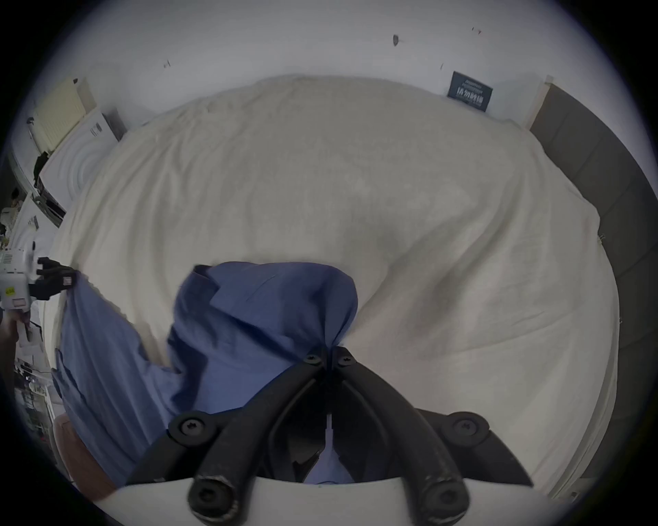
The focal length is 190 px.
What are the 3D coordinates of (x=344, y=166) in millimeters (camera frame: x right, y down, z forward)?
(18, -109, 203)

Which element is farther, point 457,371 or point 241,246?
point 241,246

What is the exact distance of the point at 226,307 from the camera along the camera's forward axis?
0.13 metres

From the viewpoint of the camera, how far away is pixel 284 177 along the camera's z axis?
0.649 feet

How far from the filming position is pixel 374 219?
16.7 centimetres

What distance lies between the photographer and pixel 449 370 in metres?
0.11

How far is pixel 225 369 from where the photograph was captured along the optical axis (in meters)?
0.12

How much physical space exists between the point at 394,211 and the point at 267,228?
118 mm

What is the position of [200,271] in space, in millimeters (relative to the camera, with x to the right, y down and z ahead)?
(-115, 8, 150)

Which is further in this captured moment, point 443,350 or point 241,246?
point 241,246

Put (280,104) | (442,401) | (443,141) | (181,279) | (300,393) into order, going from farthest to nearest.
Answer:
(280,104) > (443,141) > (181,279) > (442,401) > (300,393)

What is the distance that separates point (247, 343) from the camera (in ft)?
0.39

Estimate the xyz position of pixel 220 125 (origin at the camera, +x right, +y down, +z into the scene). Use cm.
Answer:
(-22.1, -28.0, 29.2)

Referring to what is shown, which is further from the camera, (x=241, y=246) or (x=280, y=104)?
(x=280, y=104)

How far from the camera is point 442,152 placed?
0.22 metres

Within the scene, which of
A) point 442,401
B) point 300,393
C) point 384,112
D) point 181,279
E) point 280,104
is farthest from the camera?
point 280,104

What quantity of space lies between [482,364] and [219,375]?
20.5cm

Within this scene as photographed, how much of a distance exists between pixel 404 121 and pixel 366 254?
0.950 ft

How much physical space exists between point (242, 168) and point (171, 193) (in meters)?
0.12

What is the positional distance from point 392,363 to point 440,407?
2.22 inches

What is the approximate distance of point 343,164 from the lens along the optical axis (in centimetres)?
20.4

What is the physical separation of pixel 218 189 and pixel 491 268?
30.3 centimetres

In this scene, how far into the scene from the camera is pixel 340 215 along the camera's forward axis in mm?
170
